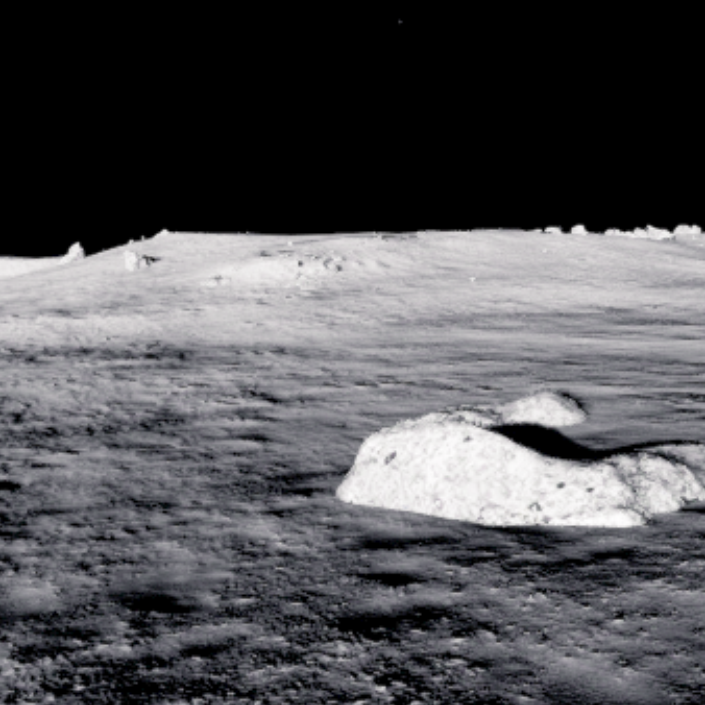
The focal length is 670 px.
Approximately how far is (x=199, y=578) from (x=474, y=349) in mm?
23789

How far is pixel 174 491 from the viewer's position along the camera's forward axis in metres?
11.6

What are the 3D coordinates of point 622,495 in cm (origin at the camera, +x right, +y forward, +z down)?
(337, 827, 175)

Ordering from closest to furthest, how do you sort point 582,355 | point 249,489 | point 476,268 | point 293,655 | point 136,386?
point 293,655, point 249,489, point 136,386, point 582,355, point 476,268

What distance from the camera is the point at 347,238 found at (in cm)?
7295

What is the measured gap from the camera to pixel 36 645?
6338mm

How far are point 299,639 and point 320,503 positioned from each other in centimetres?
433

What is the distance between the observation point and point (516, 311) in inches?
1712

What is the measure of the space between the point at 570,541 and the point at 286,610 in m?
3.26

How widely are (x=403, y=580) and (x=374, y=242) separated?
64346 mm

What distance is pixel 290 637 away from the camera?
19.5 feet

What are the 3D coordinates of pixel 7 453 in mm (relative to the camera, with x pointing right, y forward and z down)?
(-7323, 14977, 2105)

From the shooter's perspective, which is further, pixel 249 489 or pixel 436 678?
pixel 249 489

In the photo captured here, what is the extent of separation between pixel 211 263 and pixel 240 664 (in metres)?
66.9

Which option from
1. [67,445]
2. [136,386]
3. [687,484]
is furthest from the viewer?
[136,386]

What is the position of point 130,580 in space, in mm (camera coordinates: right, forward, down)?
(-2436, 7825, 2507)

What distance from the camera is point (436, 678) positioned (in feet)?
16.3

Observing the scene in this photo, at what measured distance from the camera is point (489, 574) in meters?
6.86

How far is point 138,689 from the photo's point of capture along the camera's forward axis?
17.5ft

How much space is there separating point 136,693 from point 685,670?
3943 millimetres

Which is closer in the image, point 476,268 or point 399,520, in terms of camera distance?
point 399,520

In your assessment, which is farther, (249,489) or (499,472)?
(249,489)

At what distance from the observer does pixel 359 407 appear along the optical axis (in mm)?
18177
